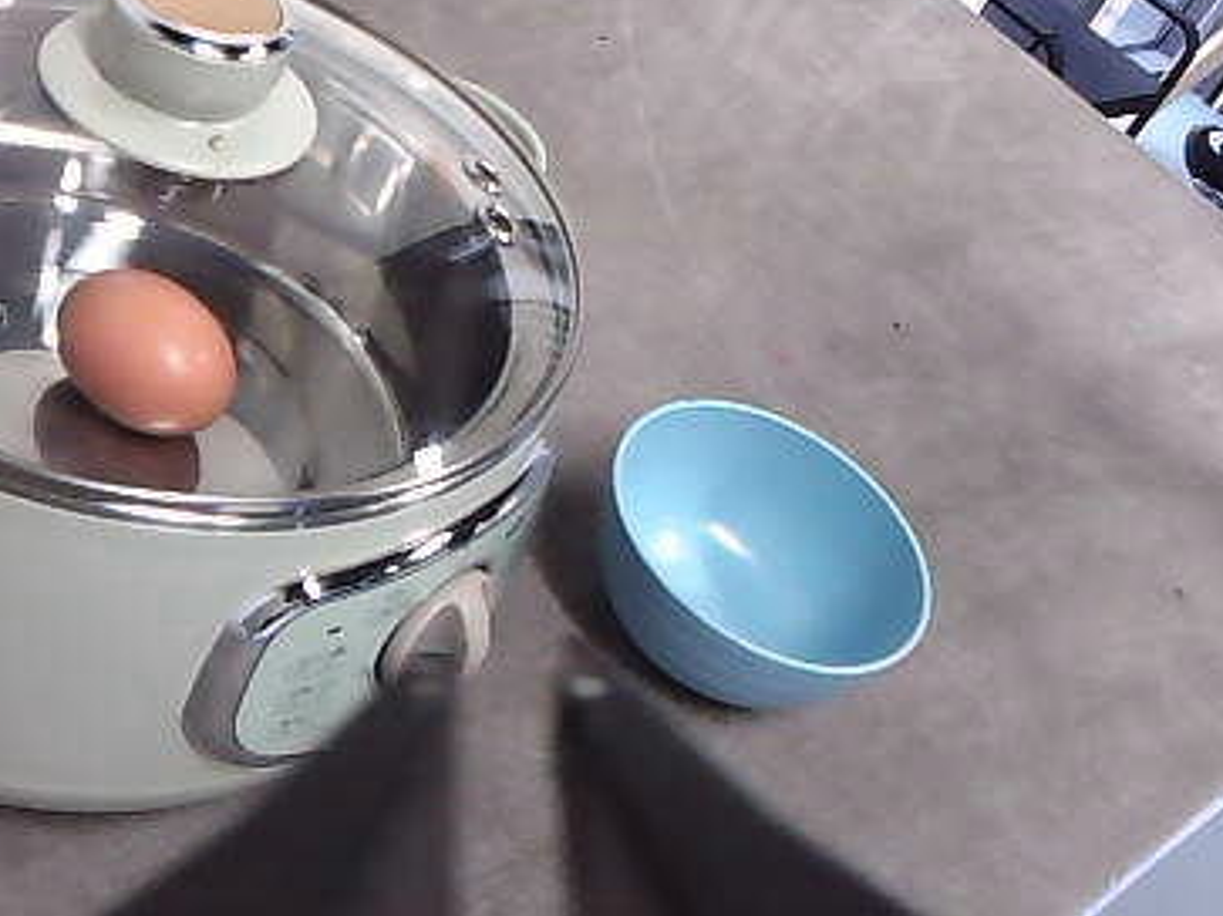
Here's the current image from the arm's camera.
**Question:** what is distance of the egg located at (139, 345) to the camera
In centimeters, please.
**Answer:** 43.7 cm

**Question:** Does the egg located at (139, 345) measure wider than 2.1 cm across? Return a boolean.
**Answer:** true

